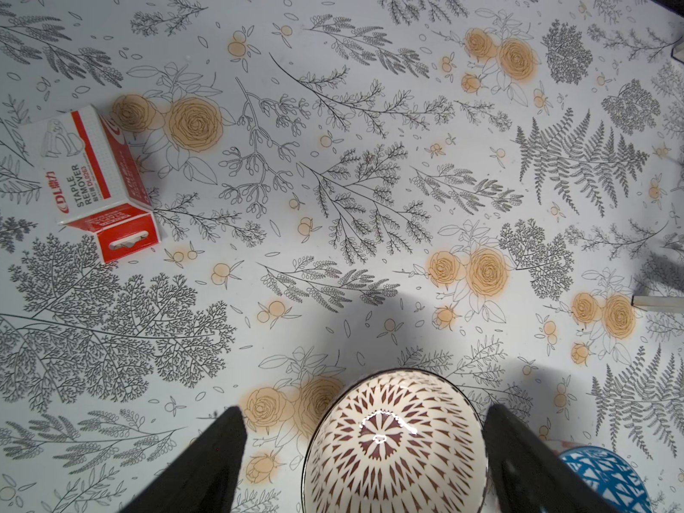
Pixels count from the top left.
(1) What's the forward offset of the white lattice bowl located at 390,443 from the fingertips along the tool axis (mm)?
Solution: About 70 millimeters.
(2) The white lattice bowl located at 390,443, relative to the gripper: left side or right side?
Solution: The white lattice bowl located at 390,443? right.
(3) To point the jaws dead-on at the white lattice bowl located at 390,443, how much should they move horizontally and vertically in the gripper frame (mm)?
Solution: It's 22 millimeters to the right and 126 millimeters down in the gripper's frame.
